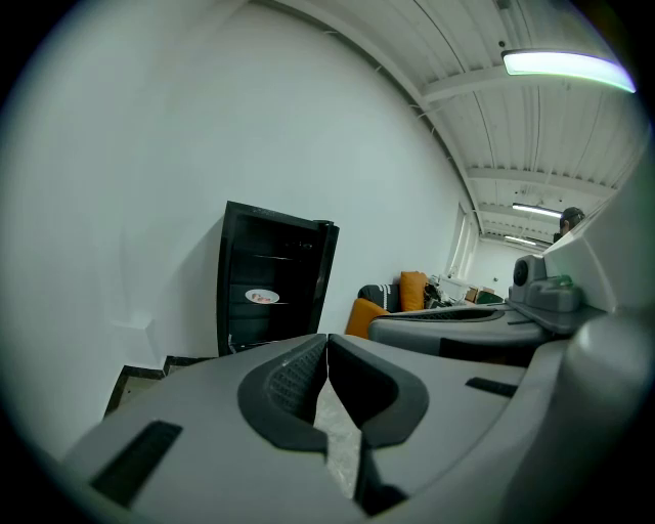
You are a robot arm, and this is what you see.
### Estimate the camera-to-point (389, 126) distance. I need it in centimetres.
About 116 cm.

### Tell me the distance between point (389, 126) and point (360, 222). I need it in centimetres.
About 105 cm.

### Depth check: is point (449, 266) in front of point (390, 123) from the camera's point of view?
No.

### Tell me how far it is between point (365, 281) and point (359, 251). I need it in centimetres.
About 33 cm.

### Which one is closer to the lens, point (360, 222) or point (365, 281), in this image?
Point (360, 222).

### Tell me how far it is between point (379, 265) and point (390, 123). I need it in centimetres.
About 144 cm.

